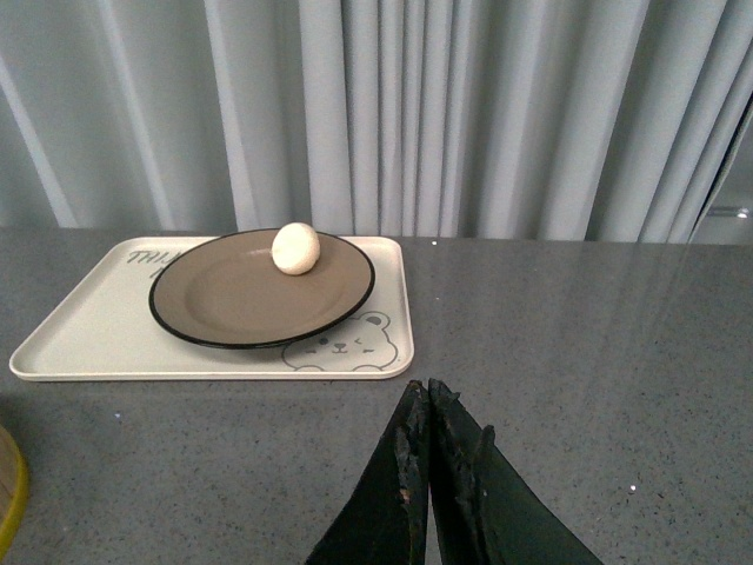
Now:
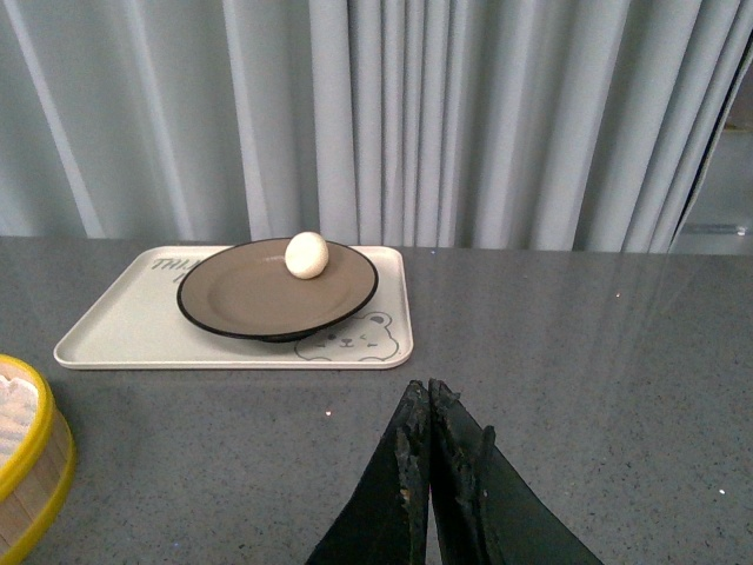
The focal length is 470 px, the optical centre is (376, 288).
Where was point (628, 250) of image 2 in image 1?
[646, 239]
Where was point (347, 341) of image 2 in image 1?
[340, 347]
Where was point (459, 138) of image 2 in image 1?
[463, 118]
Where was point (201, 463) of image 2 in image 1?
[172, 495]
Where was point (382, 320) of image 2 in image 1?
[380, 321]
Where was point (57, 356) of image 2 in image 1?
[12, 366]
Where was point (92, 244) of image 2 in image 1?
[63, 234]
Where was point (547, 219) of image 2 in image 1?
[558, 207]
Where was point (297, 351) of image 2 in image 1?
[284, 358]
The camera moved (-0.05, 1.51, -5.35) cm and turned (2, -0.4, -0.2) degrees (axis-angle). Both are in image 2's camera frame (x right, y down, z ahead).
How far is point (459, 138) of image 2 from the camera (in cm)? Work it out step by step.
Match in image 1: (463, 118)
Lens distortion: small
Corrected for the turn = (463, 118) rotated by (-2, 0.4, 0.2) degrees = (466, 136)
Shift in x = 466 - 459 = 7 px, too small to triangulate
Depth ≈ 63.5 cm
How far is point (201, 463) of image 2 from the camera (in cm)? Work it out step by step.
Match in image 1: (172, 495)
Lens distortion: small
Corrected for the turn = (172, 495) rotated by (-2, 0.4, 0.2) degrees = (172, 514)
Shift in y = 514 - 463 = 51 px
Pixels from centre = 514 - 288 = 226 px
Depth = (focal length * move down - pixels from centre * move ahead) / shift = (470 * 1.51 - 226 * (-5.35)) / 51 = (709.7 - (-1209.1)) / 51 = 1918.8 / 51 = 37.6 cm
